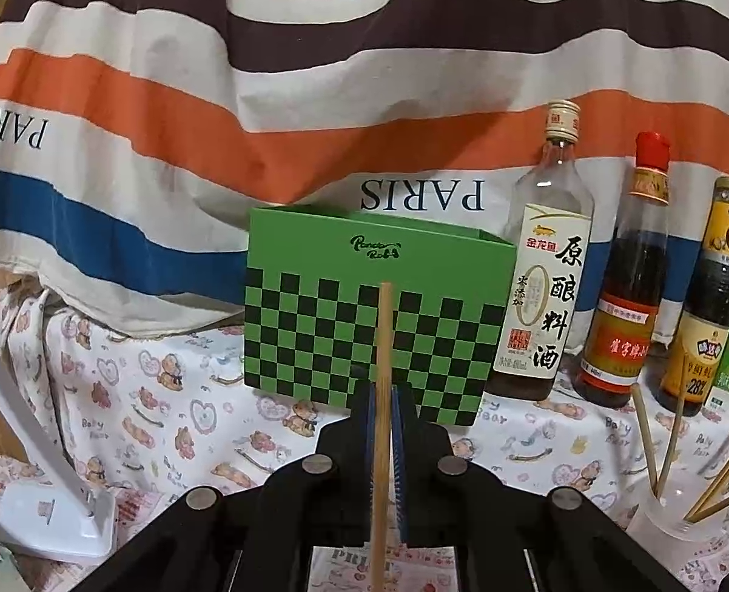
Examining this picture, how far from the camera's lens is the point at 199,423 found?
0.307 meters

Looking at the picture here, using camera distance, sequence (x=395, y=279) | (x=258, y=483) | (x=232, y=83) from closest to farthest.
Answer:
(x=395, y=279) → (x=232, y=83) → (x=258, y=483)

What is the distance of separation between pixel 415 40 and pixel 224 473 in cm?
42.1

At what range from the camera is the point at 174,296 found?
13.03 inches

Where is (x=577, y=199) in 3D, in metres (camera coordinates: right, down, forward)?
(0.169, -0.078, 0.256)

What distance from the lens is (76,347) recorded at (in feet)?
1.060

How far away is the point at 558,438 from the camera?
10.48 inches

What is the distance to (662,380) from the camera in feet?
0.969

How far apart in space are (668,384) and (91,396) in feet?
2.070

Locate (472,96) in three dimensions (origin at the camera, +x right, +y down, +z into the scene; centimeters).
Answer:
(9.7, -18.2, 29.4)

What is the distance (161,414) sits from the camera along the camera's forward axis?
1.051 ft

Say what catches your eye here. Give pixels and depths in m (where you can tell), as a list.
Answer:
- green checkered box (324,322): 0.246 m
- frosted plastic cup (663,520)
- single wooden chopstick (382,346)

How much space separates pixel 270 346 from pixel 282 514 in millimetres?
201

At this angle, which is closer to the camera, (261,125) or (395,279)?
(395,279)

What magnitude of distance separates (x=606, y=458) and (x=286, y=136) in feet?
1.332

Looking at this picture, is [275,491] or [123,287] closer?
[275,491]

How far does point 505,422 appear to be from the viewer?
27.0cm

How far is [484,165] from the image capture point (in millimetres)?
345
